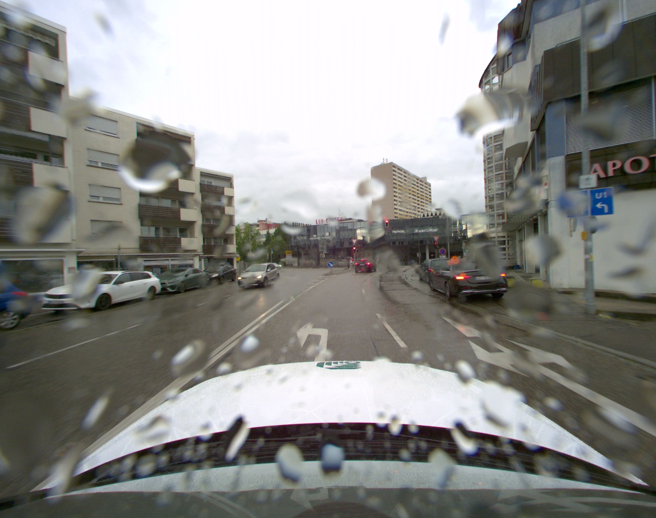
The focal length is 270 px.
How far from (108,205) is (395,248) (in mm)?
68576

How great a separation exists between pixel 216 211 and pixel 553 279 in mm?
40144

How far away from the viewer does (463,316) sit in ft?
22.5

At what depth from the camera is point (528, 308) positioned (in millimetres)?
6941

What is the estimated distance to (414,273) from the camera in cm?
2353

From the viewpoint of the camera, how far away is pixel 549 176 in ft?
21.4

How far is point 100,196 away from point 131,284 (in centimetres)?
1525

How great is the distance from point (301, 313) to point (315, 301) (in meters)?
2.12

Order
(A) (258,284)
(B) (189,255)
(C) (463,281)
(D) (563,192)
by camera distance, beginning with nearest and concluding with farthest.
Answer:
(D) (563,192) < (C) (463,281) < (A) (258,284) < (B) (189,255)

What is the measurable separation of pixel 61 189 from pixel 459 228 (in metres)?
72.3

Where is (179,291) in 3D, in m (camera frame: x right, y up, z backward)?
(-8.46, -1.85, -15.62)

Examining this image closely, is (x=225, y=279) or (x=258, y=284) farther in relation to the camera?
(x=225, y=279)

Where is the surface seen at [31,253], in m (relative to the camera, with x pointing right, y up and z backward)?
(-14.84, 0.26, -13.90)

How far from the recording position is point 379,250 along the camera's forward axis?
256 feet

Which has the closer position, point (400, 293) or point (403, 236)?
point (400, 293)

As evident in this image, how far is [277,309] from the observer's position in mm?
8459

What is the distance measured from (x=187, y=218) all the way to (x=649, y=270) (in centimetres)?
3017

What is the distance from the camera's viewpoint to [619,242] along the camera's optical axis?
9.19 meters

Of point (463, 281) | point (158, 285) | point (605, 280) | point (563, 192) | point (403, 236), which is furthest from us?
point (403, 236)

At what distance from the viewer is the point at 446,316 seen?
682 centimetres

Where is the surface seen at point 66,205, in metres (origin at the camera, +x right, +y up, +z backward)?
(-14.45, 2.90, -15.28)

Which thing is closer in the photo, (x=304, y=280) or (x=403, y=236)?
(x=304, y=280)

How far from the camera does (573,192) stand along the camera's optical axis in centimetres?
631
